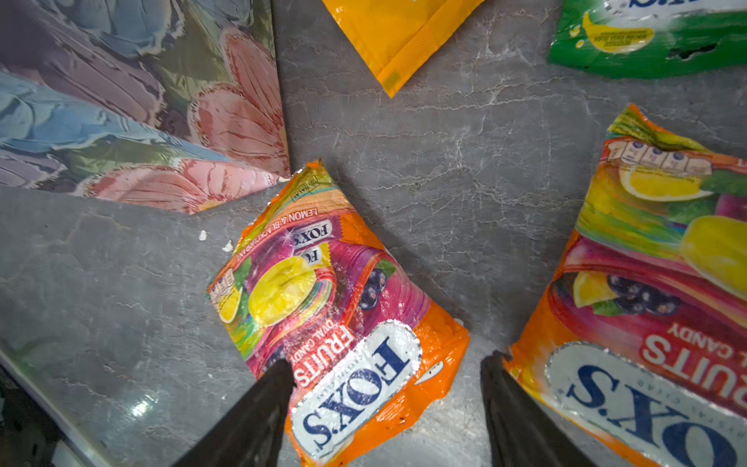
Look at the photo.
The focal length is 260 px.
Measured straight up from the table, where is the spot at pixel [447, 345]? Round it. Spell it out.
Three centimetres.
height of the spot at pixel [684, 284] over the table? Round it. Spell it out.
Three centimetres.
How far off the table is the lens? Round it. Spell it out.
Eighteen centimetres.
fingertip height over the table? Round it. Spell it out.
Eight centimetres.
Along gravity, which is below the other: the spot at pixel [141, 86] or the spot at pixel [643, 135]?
The spot at pixel [643, 135].
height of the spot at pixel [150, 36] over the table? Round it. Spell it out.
Ten centimetres.
